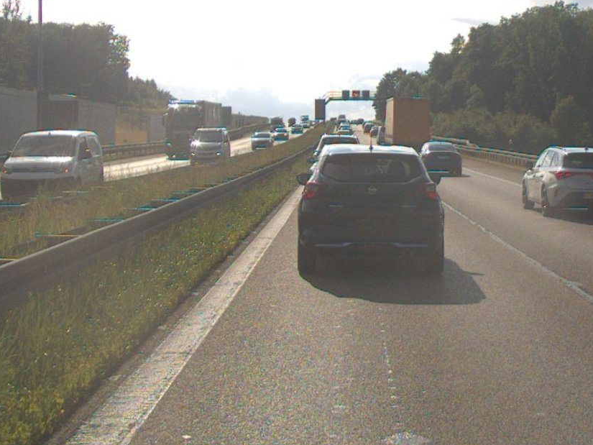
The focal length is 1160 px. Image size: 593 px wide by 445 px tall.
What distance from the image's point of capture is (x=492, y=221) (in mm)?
22355

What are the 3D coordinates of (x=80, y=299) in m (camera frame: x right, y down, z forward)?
(-1.55, 0.52, 8.57)

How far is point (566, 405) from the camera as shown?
6849 millimetres

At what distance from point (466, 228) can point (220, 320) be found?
36.7ft

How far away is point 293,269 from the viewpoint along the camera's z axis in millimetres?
13946

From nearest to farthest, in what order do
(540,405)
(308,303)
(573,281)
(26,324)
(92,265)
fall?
1. (540,405)
2. (26,324)
3. (92,265)
4. (308,303)
5. (573,281)

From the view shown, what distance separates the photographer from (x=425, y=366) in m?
8.05

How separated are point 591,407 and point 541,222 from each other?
16.0 meters

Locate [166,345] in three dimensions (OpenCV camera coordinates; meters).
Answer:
(-0.98, 0.88, 8.95)

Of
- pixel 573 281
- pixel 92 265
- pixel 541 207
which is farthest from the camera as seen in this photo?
pixel 541 207

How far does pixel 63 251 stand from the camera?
8.61m

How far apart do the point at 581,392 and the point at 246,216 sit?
13.2 meters

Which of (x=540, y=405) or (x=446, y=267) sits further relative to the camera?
(x=446, y=267)

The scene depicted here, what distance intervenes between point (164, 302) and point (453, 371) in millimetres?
3464

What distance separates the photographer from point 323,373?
25.6 feet

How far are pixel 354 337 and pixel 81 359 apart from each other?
96.7 inches

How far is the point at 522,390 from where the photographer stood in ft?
23.5

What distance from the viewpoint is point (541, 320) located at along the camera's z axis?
1015cm

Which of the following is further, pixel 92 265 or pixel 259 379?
pixel 92 265

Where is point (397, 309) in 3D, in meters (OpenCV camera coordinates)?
(0.94, 0.77, 10.86)

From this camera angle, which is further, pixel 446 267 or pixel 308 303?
pixel 446 267

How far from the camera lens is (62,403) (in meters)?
6.57

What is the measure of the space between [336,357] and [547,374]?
1550 millimetres
